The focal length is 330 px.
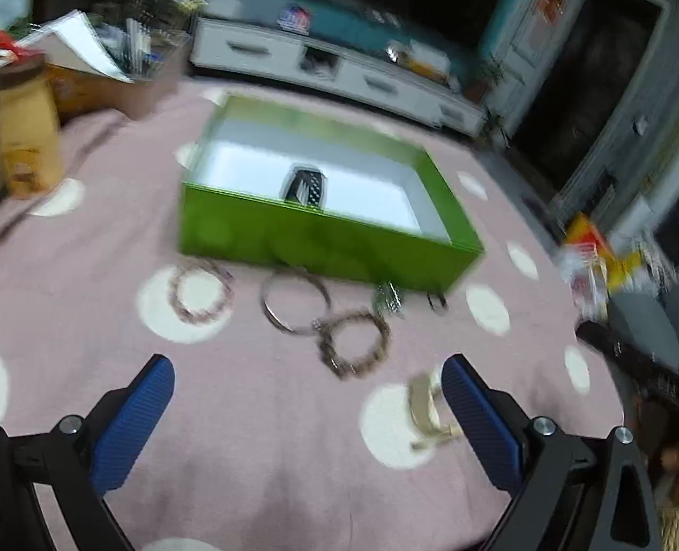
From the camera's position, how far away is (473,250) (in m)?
0.296

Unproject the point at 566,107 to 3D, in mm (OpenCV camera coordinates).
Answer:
(2223, -1538, 2279)

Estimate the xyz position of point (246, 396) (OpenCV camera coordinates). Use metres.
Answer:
(-0.062, 0.083, 0.207)

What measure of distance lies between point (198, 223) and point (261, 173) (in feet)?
0.519

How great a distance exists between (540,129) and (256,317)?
336.4cm

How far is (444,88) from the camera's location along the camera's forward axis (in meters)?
1.899

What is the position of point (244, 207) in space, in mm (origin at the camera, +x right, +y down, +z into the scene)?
(-70, -50, 232)

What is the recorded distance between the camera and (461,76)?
208.7cm

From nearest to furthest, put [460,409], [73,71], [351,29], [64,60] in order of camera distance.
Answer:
[460,409], [64,60], [73,71], [351,29]

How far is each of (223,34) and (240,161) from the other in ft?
5.183

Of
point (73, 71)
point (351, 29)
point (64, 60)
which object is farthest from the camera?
point (351, 29)

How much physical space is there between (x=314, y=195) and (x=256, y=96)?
371mm

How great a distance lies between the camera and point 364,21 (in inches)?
66.52

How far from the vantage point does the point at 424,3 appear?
1580 mm

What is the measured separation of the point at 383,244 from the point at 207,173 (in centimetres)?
21.1

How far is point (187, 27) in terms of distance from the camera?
4.383 feet

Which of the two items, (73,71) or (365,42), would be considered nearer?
(73,71)

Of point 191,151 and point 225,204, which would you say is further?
point 191,151

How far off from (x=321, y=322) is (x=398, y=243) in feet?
0.304

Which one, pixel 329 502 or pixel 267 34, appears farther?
pixel 267 34

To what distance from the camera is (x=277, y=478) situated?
178mm

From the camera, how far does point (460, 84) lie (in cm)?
207.0

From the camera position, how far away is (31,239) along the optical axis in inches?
7.64
